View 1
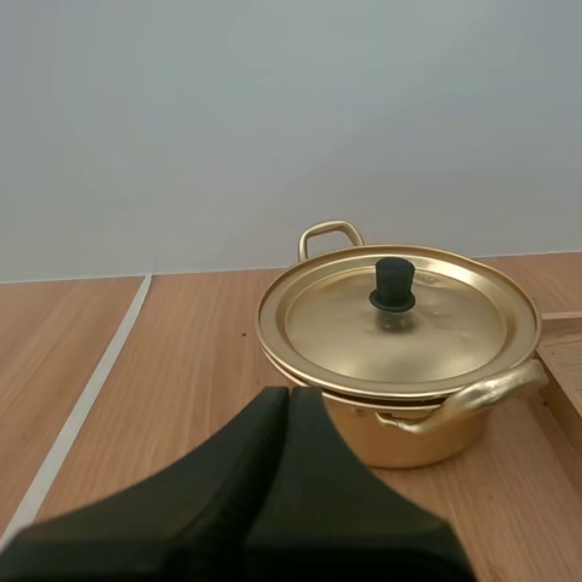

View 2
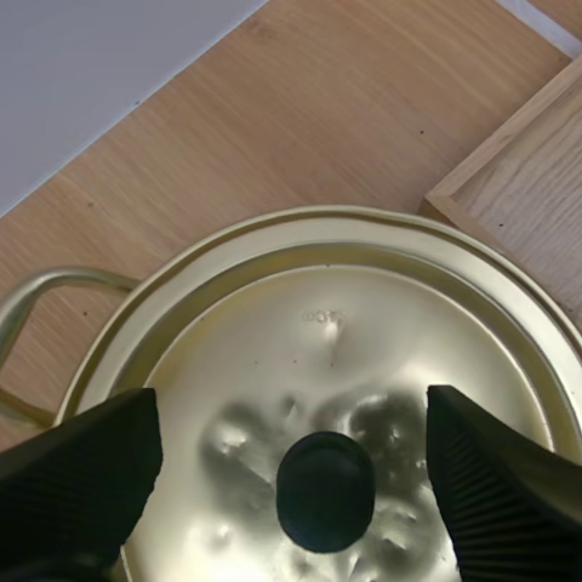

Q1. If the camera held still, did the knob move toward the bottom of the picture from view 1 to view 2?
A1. yes

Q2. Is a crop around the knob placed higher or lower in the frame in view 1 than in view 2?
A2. higher

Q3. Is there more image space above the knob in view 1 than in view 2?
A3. no

